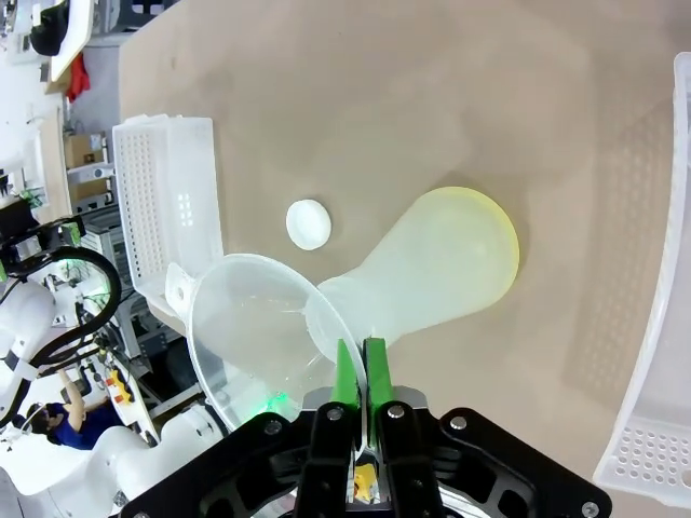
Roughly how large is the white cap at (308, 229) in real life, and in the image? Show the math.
Actual size ≈ 5.4 cm
Edge pixels: (308, 200), (308, 249)
Size in the image = 249 - 200 = 49 px
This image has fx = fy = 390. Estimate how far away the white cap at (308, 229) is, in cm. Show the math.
Distance = focal length × actual size / size in the image = 390 × 5.4 / 49 = 43.0 cm
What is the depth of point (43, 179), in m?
1.41
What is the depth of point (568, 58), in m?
0.22
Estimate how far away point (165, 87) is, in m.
0.53
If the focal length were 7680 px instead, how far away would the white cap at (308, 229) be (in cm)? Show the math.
Distance = focal length × actual size / size in the image = 7680 × 5.4 / 49 = 846.4 cm
